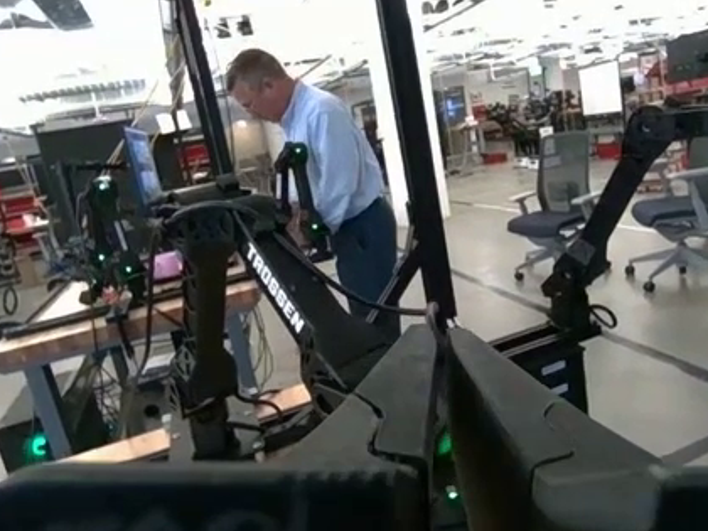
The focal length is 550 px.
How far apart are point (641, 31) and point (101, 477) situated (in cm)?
595.0

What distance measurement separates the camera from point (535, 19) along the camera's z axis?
501.6 centimetres

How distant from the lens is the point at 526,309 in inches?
123.37

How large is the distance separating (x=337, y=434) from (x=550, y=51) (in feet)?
18.877

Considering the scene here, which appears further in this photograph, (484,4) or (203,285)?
(484,4)

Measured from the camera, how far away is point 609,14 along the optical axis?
16.037ft

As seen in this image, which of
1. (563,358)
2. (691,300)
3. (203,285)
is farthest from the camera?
(691,300)

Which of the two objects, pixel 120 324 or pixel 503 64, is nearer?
pixel 120 324

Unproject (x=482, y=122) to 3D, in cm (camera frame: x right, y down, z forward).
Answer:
(128.0, -141.5, 530.0)

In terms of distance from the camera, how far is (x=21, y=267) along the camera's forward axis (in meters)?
5.195

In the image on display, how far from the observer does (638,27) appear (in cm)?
486.0

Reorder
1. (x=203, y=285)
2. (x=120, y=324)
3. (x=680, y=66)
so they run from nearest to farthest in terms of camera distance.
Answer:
(x=203, y=285) < (x=120, y=324) < (x=680, y=66)

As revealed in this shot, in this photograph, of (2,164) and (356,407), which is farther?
(2,164)

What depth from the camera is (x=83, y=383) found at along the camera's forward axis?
85.72 inches

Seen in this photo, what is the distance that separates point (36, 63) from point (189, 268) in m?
5.065

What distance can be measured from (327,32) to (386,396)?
546.4 cm

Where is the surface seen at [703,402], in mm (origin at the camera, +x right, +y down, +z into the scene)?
(1375, 538, 2034)

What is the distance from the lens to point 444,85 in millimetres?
5249

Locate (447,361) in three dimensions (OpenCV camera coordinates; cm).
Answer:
(1.6, 1.6, 9.0)

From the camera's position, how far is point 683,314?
2.780m

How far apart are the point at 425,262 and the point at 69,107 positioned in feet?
16.240

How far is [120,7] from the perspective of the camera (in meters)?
4.620

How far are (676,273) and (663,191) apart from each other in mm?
538
